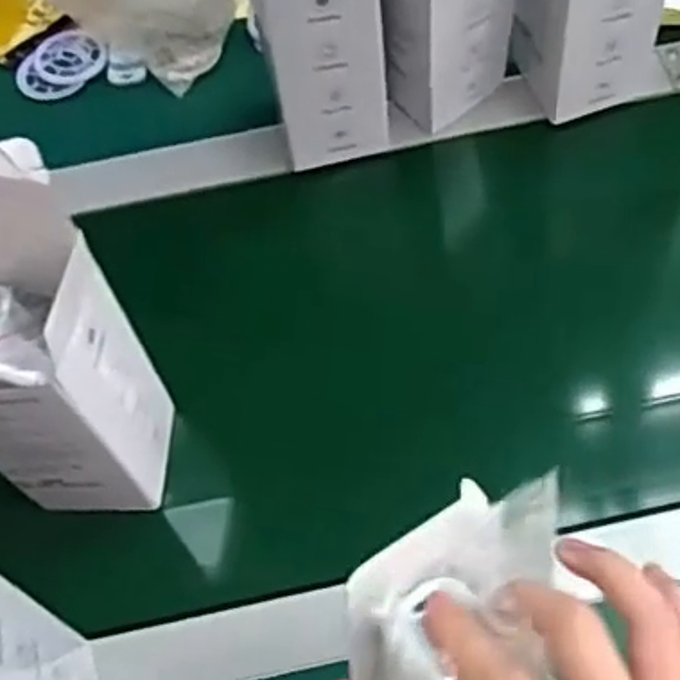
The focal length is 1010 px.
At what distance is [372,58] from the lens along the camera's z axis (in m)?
0.645

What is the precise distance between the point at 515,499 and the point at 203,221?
17.09 inches

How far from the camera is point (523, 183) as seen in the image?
754 mm

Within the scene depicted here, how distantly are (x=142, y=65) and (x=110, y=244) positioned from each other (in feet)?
0.547

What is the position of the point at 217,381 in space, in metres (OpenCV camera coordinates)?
(-0.094, 0.032, 0.786)

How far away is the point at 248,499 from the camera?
818 mm

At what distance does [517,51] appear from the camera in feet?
2.359

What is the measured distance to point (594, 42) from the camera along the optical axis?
26.04 inches

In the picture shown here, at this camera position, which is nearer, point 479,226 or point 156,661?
point 156,661

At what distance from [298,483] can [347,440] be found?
0.172ft

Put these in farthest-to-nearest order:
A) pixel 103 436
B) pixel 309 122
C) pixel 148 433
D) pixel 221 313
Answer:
pixel 221 313 → pixel 309 122 → pixel 148 433 → pixel 103 436

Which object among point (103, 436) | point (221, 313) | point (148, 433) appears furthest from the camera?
point (221, 313)

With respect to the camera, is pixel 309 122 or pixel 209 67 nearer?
pixel 309 122

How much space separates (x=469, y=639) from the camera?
0.323 meters

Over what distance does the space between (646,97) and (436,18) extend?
7.14 inches

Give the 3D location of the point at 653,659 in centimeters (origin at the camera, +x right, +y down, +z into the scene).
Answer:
(9.8, 10.0, 31.2)

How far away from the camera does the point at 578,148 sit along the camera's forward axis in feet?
2.421

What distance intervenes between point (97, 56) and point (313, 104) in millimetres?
221

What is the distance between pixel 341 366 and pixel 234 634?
0.944ft

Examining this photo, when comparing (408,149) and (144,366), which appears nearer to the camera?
(144,366)

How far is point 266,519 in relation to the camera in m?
0.824

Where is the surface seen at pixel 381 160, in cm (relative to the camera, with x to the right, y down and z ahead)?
(3.1, -13.2, 74.1)

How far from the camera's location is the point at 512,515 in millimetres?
351
